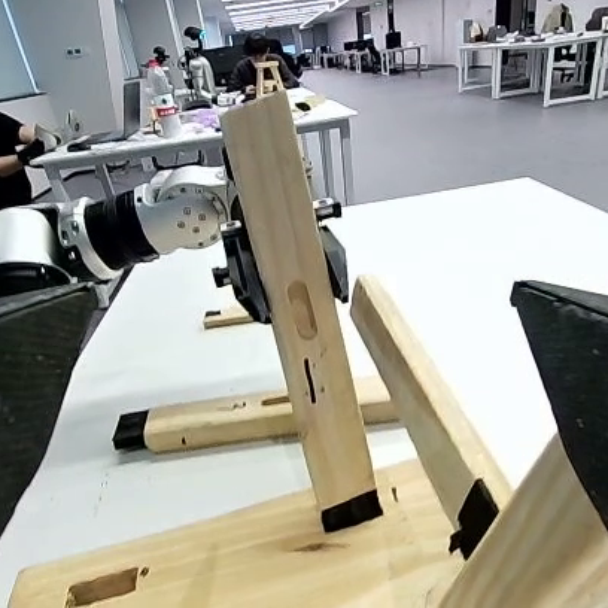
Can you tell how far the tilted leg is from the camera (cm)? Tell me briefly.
Somewhere near 23.9 cm.
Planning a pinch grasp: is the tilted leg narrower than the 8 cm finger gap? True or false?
True.
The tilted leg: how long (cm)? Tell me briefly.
Around 23.6 cm, longest side.
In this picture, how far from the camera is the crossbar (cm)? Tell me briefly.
It's roughly 18.6 cm from the lens.
